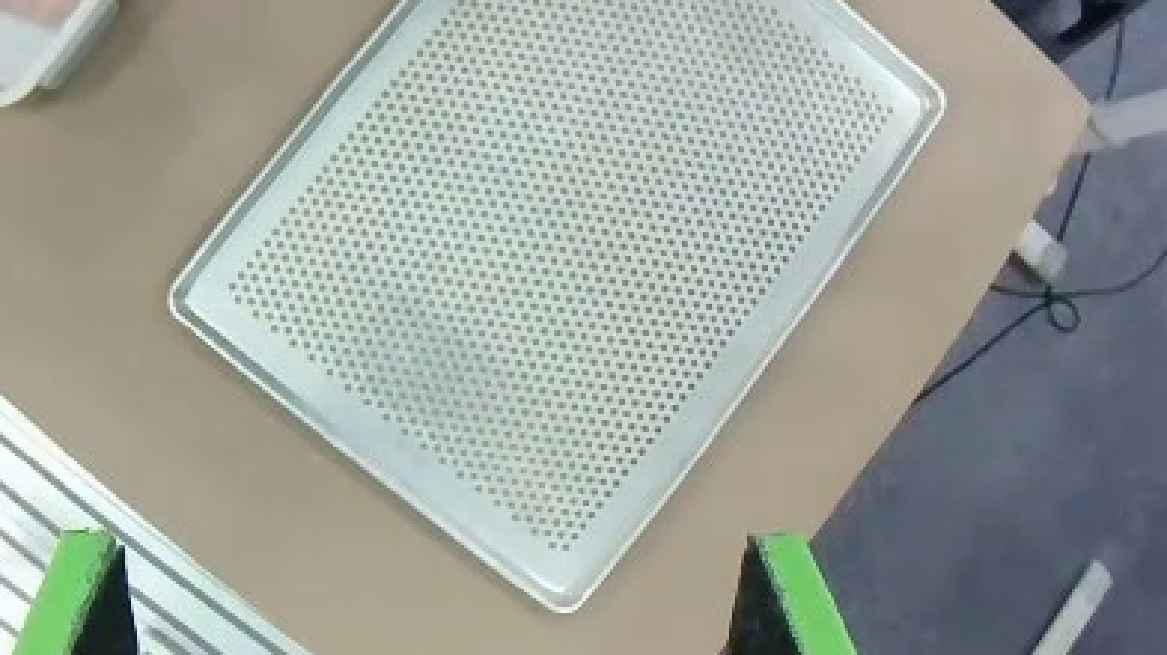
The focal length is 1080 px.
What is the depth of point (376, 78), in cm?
63.5
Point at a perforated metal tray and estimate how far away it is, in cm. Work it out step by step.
Pixel: (558, 215)
Edges: (365, 45), (767, 363)
Size in the image = √((767 - 365)² + (363 - 45)²) = 513 px
Real size ≈ 30.8 cm
Distance = focal length × real size / size in the image = 1080 × 30.8 / 513 = 64.8 cm
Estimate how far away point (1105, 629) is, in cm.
151.0
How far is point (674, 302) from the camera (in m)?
0.632
